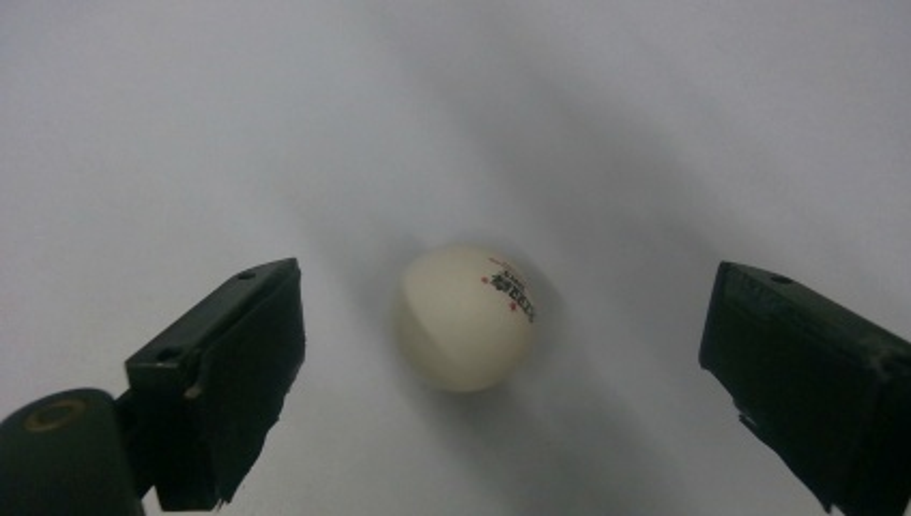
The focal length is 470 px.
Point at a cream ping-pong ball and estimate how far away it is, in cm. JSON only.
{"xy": [463, 317], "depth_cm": 11.4}
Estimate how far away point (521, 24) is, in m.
0.17
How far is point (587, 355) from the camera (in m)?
0.15
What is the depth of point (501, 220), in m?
0.16
